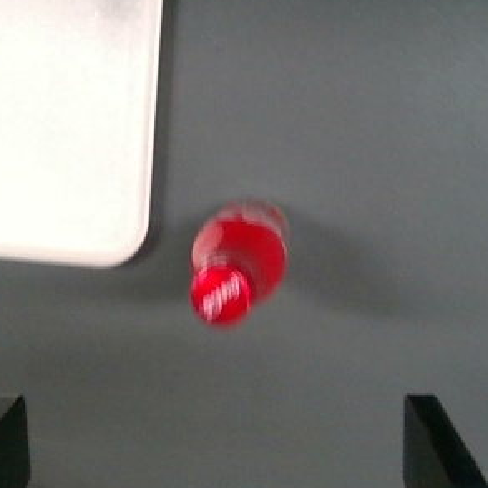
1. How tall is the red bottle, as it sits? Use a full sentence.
The red bottle rises 184 mm from the table.
